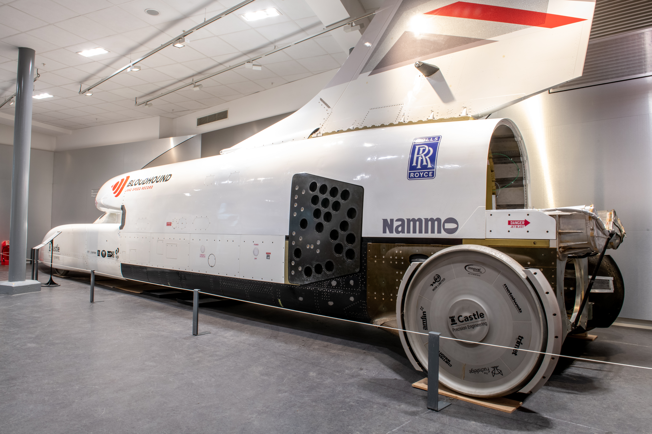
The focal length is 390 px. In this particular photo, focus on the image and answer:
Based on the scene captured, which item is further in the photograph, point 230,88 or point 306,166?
point 230,88

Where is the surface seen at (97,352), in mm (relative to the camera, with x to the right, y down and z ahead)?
(-2495, 1482, 4293)

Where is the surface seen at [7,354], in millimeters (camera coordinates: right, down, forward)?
(-3394, 1473, 4184)

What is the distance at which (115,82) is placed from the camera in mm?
11609

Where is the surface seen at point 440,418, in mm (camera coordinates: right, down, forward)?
(823, 1456, 2830)

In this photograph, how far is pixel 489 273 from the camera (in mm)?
3240

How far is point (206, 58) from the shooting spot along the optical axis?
393 inches

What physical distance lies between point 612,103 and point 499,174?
2937 millimetres

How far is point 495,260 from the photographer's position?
318cm

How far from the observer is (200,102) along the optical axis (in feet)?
43.6

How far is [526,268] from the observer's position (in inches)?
119

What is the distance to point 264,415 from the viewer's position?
2867 mm

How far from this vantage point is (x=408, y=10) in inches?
183

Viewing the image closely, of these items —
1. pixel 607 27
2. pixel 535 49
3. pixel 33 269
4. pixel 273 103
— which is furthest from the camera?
pixel 273 103

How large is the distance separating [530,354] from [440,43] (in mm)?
3348

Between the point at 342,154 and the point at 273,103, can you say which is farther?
the point at 273,103

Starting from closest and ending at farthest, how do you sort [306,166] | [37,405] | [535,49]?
[37,405] → [535,49] → [306,166]

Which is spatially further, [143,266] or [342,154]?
[143,266]

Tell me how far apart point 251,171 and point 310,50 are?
5191 millimetres

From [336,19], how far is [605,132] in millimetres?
5135

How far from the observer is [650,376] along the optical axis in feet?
12.7

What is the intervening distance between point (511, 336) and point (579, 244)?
100cm

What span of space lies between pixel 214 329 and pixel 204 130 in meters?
10.2
